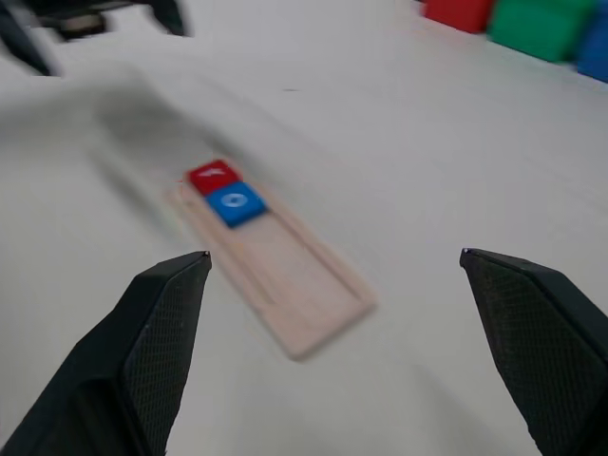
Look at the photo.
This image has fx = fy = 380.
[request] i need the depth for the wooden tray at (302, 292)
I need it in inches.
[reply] roughly 8.6 in
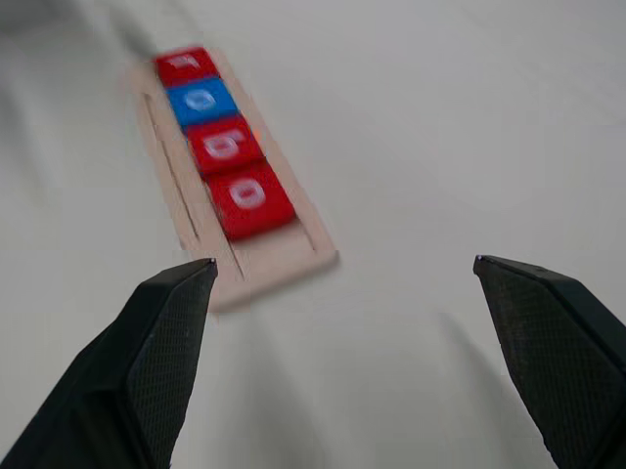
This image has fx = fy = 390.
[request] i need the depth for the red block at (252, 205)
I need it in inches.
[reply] roughly 7.1 in
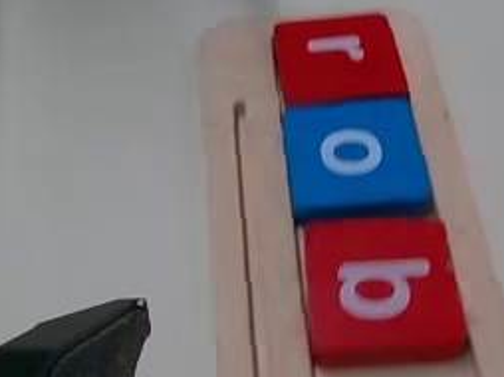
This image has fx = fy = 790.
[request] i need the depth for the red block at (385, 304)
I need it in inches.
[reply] roughly 6.4 in
